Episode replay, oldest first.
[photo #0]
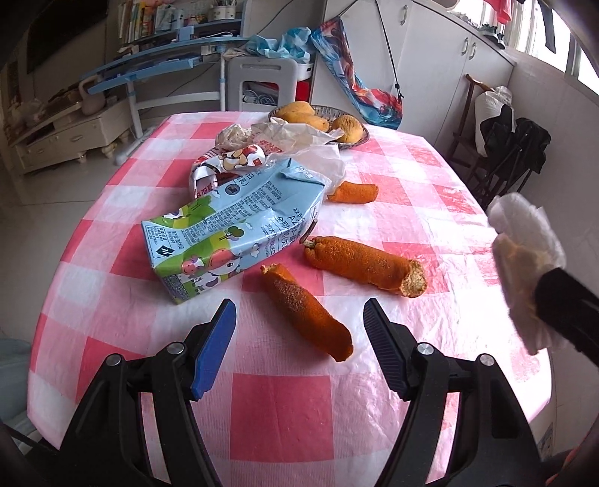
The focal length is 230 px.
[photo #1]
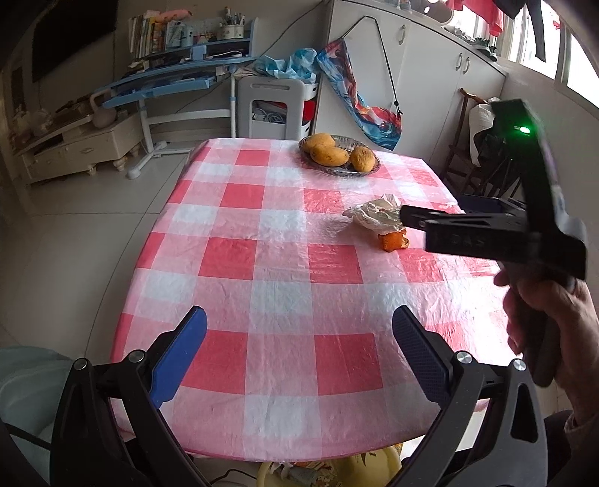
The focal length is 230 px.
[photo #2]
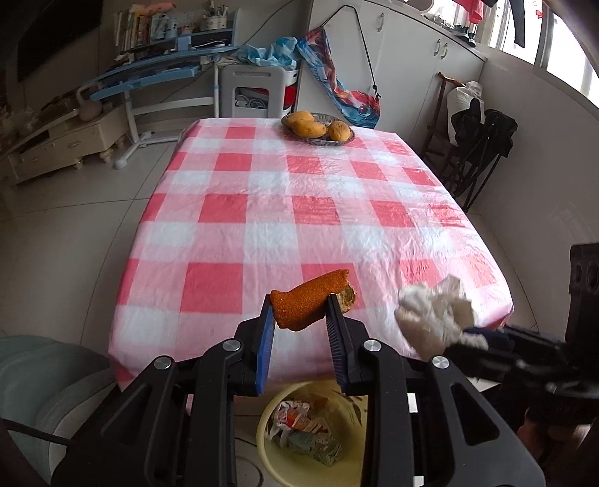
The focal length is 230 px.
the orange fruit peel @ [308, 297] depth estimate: 12 cm.
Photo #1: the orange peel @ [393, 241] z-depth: 26 cm.
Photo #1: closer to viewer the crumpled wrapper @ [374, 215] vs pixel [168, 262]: Pixel [168, 262].
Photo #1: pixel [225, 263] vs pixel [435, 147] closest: Pixel [225, 263].
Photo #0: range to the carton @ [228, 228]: 13 cm.
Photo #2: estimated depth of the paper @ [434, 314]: 11 cm.
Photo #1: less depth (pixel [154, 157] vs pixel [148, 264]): Pixel [148, 264].
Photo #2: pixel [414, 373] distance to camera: 6 cm.
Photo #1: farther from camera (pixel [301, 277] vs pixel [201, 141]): Pixel [201, 141].
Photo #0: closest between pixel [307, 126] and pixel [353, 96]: Pixel [307, 126].
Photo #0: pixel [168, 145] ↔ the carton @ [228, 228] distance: 22 cm.
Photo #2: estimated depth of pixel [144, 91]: 100 cm.
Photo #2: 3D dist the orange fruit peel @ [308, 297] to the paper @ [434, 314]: 7 cm.
